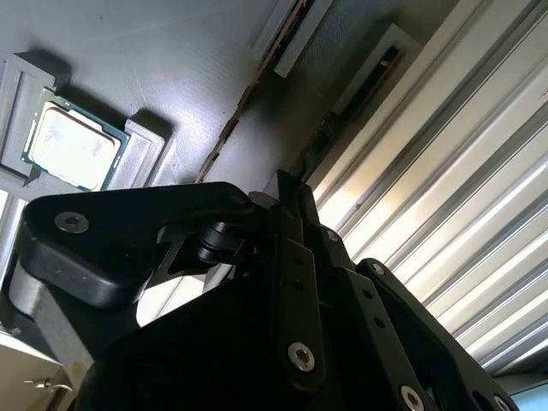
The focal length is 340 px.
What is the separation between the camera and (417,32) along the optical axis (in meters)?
0.136

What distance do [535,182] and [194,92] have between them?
178mm

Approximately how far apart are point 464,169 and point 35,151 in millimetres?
203

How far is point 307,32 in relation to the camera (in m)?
0.124

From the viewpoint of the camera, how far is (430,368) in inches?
3.41

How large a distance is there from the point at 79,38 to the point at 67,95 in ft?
0.081

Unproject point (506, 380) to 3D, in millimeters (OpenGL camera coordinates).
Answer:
(169, -128, -244)

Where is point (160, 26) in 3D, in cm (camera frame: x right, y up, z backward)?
(-4.4, 7.0, -13.2)

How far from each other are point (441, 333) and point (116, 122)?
0.487ft

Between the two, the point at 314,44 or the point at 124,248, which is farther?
the point at 314,44

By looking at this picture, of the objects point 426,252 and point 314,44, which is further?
point 426,252

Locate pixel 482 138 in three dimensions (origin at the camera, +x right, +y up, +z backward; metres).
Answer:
(0.102, 0.033, -0.164)

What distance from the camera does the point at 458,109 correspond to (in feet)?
0.517

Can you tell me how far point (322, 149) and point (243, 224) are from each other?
0.065 m

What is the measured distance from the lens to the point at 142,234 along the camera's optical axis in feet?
0.260

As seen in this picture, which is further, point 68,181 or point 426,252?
point 426,252

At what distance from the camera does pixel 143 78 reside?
0.464 feet

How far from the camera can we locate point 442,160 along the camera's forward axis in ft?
0.557

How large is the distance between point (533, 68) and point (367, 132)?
76mm

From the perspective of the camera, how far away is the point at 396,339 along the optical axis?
0.256 ft

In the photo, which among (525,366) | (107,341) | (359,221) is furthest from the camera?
(525,366)

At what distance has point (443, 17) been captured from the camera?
13.5cm

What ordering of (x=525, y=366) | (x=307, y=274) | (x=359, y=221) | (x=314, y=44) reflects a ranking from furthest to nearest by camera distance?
1. (x=525, y=366)
2. (x=359, y=221)
3. (x=314, y=44)
4. (x=307, y=274)
